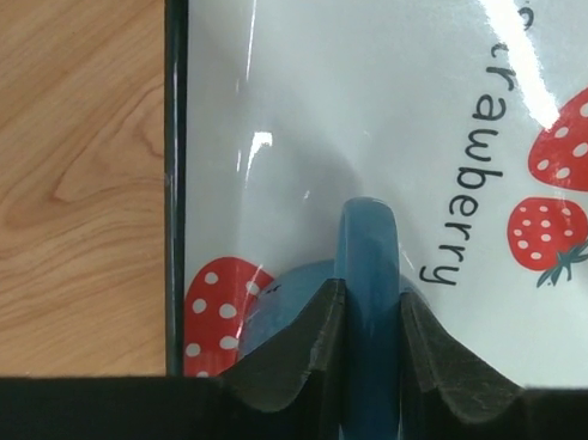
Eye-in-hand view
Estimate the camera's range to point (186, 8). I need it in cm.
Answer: Depth: 15.0 centimeters.
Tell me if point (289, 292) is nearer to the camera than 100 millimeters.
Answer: nope
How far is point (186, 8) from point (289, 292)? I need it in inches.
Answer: 4.0 inches or so.
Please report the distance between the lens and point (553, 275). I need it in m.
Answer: 0.201 meters, roughly.
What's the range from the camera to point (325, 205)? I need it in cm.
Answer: 19.0 centimeters from the camera.
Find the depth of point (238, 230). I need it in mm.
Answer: The depth is 195 millimeters.
